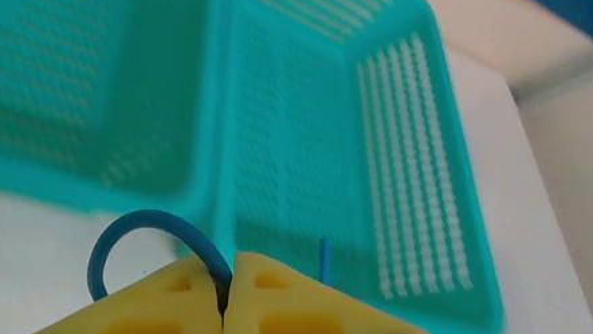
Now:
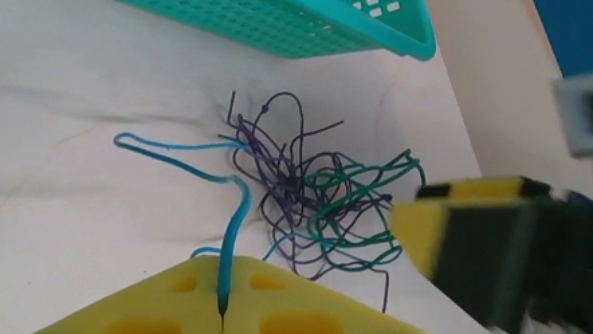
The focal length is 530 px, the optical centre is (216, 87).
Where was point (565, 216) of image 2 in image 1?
out of view
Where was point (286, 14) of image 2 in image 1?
hidden
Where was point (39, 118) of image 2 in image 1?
out of view
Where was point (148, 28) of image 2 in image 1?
hidden
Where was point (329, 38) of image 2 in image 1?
hidden
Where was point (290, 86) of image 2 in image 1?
out of view
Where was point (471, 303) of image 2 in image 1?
out of view
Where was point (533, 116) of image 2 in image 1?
out of view
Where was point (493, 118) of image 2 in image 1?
out of view
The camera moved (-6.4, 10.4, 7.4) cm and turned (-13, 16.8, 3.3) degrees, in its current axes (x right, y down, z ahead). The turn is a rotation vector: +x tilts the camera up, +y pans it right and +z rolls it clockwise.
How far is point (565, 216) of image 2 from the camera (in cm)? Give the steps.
Same point in image 1: out of view, so can't triangulate
Depth by eye: about 22.3 cm
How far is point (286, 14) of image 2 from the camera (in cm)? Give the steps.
Same point in image 1: hidden, so can't triangulate
Depth by eye: about 30.6 cm
